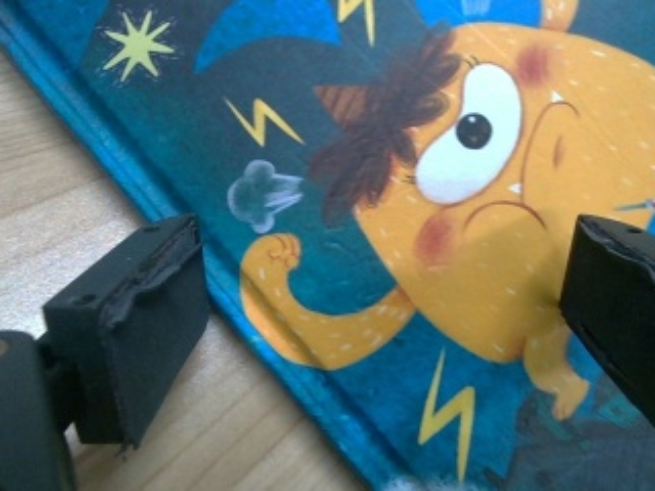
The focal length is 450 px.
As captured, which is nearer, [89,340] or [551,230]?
[89,340]

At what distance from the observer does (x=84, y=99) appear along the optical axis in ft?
0.358

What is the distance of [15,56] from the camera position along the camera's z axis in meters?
0.115

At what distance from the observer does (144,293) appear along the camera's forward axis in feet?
0.241

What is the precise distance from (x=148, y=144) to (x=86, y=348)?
5.7cm

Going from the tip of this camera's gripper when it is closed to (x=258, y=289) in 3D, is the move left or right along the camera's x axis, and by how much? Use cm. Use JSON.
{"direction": "left", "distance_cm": 3.3}

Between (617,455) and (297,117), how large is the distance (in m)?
0.116

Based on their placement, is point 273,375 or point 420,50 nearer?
point 273,375

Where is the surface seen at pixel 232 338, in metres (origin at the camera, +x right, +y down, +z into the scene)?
(-0.020, 0.020, 0.095)

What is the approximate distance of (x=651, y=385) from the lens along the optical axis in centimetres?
7.1

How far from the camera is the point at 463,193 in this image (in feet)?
0.362

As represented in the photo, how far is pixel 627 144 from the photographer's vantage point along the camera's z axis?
11.6 cm

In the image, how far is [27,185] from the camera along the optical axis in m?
0.104

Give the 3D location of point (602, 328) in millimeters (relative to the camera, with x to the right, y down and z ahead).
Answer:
(55, 16, 84)

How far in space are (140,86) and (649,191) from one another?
0.135 metres

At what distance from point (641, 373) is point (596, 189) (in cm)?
5.7

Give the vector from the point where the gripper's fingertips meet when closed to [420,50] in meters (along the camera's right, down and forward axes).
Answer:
(0.007, -0.054, 0.006)

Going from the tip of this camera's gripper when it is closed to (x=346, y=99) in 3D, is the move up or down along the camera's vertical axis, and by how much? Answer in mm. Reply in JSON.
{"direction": "up", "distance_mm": 39}

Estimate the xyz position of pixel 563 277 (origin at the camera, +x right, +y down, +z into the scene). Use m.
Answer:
(0.059, 0.008, 0.107)

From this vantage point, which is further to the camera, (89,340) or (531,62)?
(531,62)

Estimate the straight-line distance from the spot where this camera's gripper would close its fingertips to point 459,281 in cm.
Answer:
1.7

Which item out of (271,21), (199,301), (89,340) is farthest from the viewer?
(271,21)

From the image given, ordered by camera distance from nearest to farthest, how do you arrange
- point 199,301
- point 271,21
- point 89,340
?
point 89,340, point 199,301, point 271,21

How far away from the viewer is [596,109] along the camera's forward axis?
0.387 feet

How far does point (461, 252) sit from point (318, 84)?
5.5 centimetres

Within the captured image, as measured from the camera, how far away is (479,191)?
0.111m

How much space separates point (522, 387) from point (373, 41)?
0.097 meters
